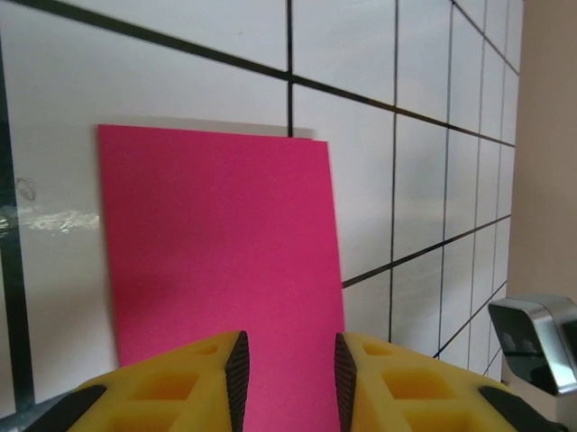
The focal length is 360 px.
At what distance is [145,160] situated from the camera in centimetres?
10.6

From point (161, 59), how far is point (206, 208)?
4.8cm

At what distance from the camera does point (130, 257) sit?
10.4cm

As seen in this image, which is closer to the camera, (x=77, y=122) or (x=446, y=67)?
(x=77, y=122)

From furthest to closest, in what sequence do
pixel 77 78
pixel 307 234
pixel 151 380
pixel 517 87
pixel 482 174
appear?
pixel 517 87 → pixel 482 174 → pixel 307 234 → pixel 77 78 → pixel 151 380

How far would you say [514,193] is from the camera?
568 mm

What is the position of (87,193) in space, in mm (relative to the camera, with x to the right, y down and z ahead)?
(-53, -7, 95)

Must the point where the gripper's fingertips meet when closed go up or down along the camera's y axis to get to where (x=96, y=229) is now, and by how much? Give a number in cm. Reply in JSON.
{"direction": "up", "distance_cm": 3.1}

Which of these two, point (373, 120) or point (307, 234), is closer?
point (307, 234)

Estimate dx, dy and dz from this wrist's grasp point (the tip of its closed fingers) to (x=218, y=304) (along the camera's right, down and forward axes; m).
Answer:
(-0.026, -0.003, 0.034)

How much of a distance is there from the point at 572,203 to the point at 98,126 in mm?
645

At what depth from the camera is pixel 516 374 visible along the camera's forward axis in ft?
0.660

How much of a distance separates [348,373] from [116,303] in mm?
67

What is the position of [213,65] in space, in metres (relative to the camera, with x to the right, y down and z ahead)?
(-0.025, -0.052, 0.121)

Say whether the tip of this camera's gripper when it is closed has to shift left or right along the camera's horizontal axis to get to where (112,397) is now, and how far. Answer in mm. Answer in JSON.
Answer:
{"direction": "left", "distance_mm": 32}

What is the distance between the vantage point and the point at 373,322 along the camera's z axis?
222 millimetres

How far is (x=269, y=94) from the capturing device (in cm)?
14.2

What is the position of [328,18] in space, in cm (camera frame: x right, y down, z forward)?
(2.0, -9.4, 16.7)

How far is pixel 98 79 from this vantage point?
0.311ft

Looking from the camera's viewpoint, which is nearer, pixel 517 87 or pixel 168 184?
pixel 168 184

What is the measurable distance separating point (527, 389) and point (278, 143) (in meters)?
0.678

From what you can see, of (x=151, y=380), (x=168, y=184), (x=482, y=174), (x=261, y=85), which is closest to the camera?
(x=151, y=380)

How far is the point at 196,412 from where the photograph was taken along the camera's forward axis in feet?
0.188

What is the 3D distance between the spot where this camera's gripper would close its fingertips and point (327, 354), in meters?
0.087

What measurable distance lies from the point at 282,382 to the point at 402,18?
0.729 ft

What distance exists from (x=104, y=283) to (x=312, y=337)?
9.8cm

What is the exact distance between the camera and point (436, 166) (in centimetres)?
28.3
